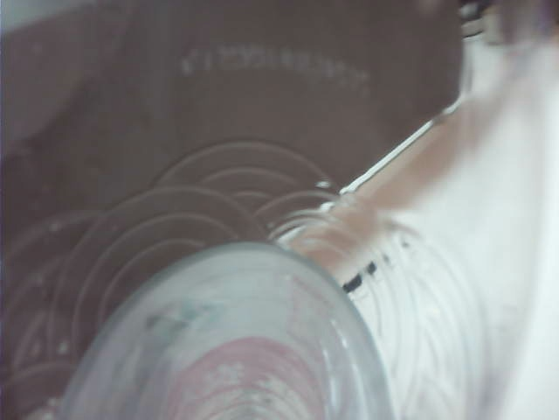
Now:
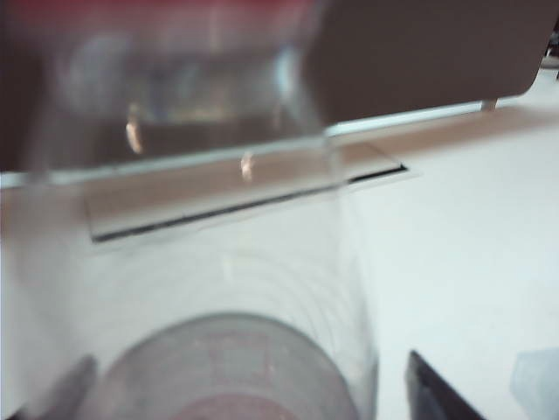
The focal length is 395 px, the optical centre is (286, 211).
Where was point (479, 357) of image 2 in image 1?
out of view
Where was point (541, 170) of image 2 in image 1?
[525, 193]
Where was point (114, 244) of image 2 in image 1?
out of view
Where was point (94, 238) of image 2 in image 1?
out of view
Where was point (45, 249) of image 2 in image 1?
out of view
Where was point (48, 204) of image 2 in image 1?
out of view
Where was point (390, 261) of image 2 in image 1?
out of view
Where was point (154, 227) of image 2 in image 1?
out of view
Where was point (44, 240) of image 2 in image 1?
out of view
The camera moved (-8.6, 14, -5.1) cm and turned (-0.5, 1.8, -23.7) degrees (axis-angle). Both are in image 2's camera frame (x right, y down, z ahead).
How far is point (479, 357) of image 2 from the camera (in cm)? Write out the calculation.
Match in image 1: out of view, so can't triangulate
Depth ≈ 26.7 cm
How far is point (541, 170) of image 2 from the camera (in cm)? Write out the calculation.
Match in image 1: (525, 193)
Lens distortion: small
Corrected for the turn = (525, 193) rotated by (0.5, -1.8, 23.7) degrees = (497, 283)
Parallax in y = 283 − 170 = 113 px
Pixels from centre = 283 − 211 = 72 px
Depth = (focal length × move down − pixels from centre × move ahead) / parallax = (395 × 14 − 72 × (-5.1)) / 113 = (5530 − (-367.2)) / 113 = 5897.2 / 113 = 52.2 cm
